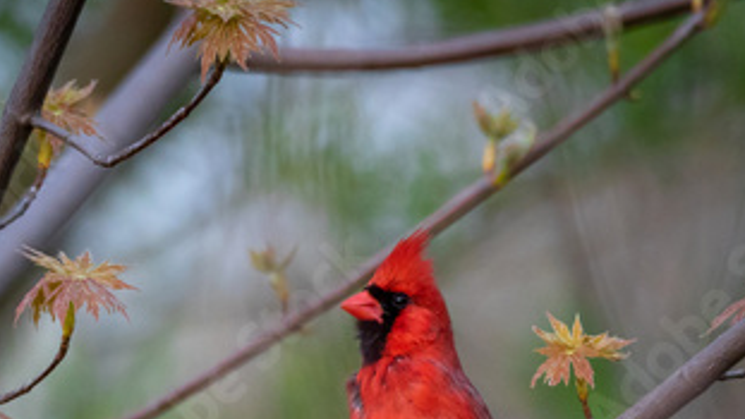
the thin twig near (x=144, y=140) depth value: 32 inches.
